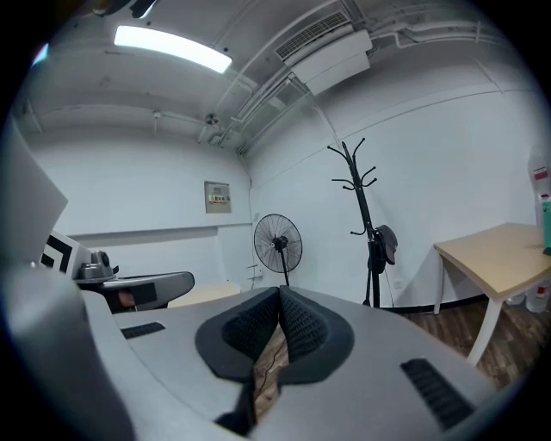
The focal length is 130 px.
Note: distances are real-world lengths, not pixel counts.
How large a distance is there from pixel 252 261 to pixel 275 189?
148.7 cm

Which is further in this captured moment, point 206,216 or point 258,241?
point 206,216

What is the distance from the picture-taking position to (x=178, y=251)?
1.802 m

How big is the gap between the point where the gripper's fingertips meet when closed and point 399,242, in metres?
1.710

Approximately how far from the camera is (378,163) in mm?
1250

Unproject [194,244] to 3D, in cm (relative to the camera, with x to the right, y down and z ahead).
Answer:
(-141.0, 33.1, 199.6)

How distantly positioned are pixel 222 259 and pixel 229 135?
8.272ft

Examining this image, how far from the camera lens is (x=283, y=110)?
2006mm

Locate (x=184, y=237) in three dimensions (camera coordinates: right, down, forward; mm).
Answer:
(-1535, 209, 1907)

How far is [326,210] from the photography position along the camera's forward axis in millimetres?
1743

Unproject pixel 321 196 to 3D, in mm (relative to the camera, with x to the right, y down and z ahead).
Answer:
(623, -394, 1788)

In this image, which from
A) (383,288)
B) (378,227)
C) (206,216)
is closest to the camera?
(378,227)

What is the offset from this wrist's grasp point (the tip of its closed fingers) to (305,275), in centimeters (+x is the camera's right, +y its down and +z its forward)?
(45.1, 76.2, 191.2)

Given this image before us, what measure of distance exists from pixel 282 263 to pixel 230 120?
9.230 ft

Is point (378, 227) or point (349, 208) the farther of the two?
point (349, 208)

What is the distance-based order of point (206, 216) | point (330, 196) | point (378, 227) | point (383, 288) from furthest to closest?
point (206, 216) → point (330, 196) → point (383, 288) → point (378, 227)

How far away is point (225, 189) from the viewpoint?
8.164ft

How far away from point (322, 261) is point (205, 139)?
10.530 ft

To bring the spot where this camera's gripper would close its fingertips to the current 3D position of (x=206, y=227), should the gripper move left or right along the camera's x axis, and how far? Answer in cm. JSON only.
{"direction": "left", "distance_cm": 126.3}

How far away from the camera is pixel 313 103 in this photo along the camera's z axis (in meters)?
1.694

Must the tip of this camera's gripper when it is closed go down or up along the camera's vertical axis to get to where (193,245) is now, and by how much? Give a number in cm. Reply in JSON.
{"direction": "down", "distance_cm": 29.0}

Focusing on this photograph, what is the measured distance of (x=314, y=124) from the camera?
1.751 metres

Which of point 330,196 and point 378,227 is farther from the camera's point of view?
point 330,196

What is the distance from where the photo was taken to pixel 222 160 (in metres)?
2.547

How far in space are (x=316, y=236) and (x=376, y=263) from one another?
102.0 cm

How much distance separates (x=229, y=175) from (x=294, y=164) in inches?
55.81

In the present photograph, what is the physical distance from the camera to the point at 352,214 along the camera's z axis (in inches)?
59.36
